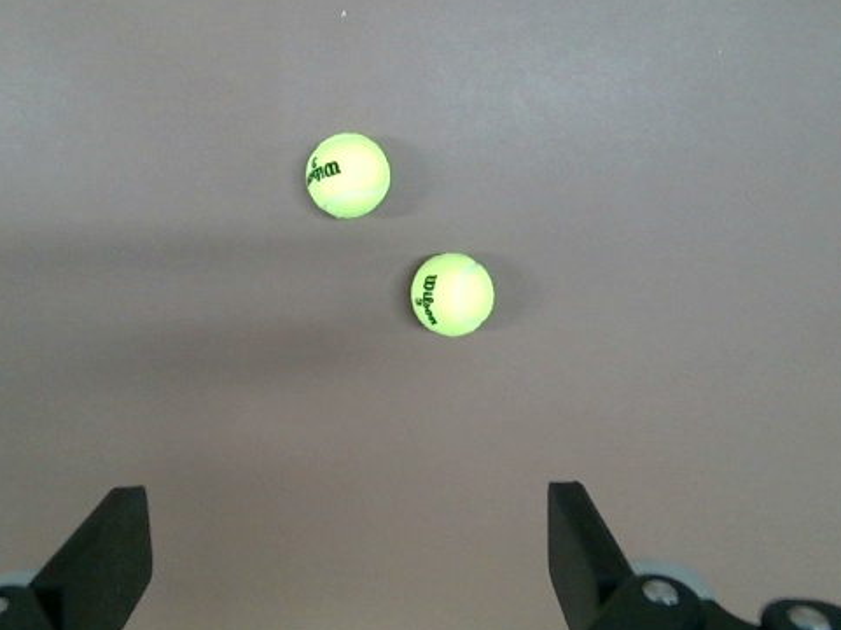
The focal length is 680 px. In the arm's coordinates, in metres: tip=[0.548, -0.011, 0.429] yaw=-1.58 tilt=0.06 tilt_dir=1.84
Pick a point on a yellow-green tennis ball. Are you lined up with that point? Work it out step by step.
Yellow-green tennis ball: pixel (453, 291)
Where the gripper would land: (407, 251)
Error right in the image ≈ 0.039 m
Error up in the image ≈ -0.024 m
Image right, in the arm's axes = (cos(yaw), sin(yaw)) = (cos(-1.58), sin(-1.58)) = (-0.009, -1.000)
Image up, in the arm's axes = (-sin(yaw), cos(yaw)) = (1.000, -0.009)
Move = error right × image right + error up × image up = 0.039 × (-0.009, -1.000) + (-0.024) × (1.000, -0.009) = (-0.024, -0.039) m
Goal = tip + move = (0.548, -0.011) + (-0.024, -0.039) = (0.524, -0.050) m
Length of the move = √((-0.024)² + (-0.039)²) = 0.046 m
Lined up (within 0.02 m)? 0.046 ≥ 0.02, so no
